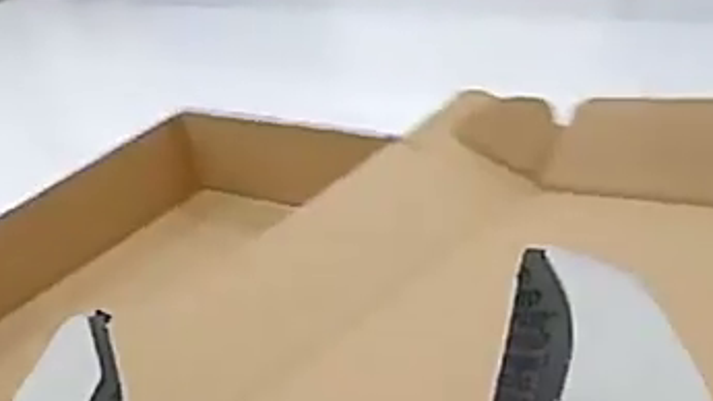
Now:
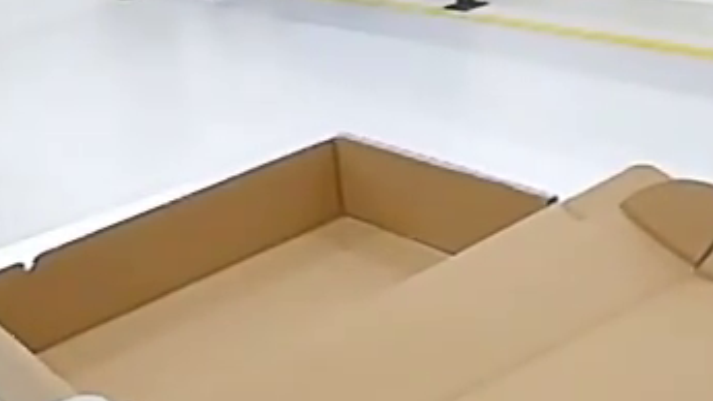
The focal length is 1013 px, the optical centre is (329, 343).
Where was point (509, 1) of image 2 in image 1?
out of view
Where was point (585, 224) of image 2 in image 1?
[425, 156]
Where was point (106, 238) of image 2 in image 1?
out of view
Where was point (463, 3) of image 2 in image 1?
out of view
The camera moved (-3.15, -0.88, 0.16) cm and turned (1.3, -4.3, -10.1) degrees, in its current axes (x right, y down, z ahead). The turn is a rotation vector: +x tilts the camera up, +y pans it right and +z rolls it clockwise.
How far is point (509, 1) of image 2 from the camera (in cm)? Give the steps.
Same point in image 1: out of view, so can't triangulate
Estimated depth ≈ 404.0 cm
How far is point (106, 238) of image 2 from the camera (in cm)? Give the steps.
Same point in image 1: out of view, so can't triangulate
Estimated depth ≈ 66.9 cm
